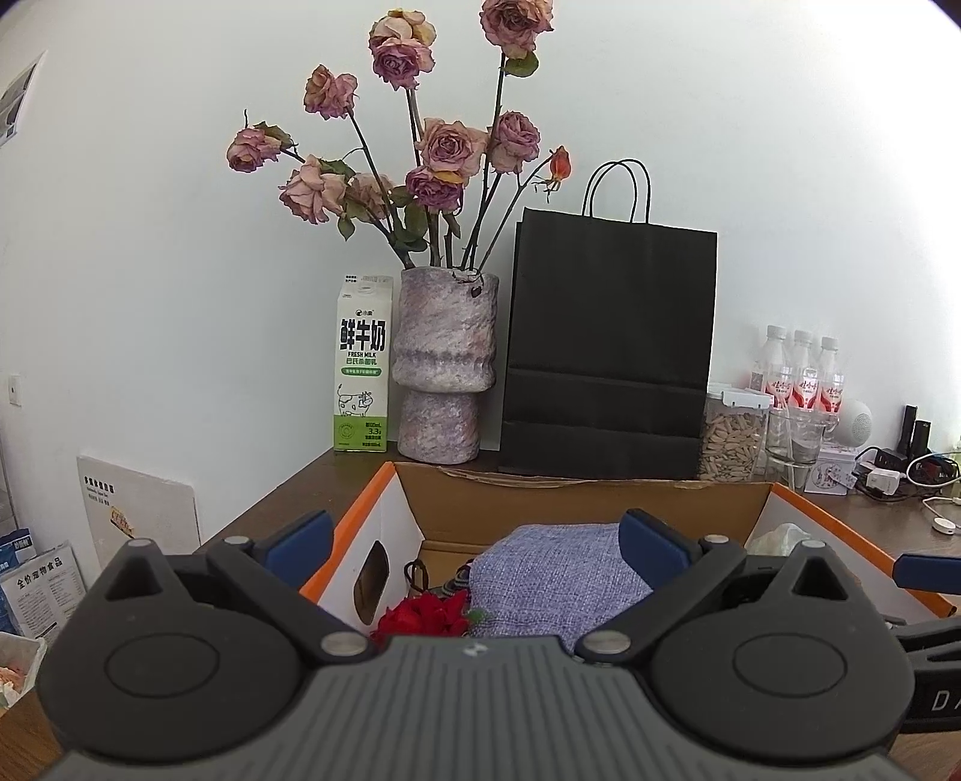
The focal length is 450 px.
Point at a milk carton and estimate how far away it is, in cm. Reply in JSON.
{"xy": [365, 299], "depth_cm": 55.1}
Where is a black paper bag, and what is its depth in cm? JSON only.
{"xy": [612, 307], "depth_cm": 51.5}
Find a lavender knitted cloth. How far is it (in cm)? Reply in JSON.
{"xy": [558, 581], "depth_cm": 19.5}
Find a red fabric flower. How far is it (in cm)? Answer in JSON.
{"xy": [425, 614], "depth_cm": 18.5}
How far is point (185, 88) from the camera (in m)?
0.599
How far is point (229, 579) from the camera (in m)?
0.073
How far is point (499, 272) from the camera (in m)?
0.602
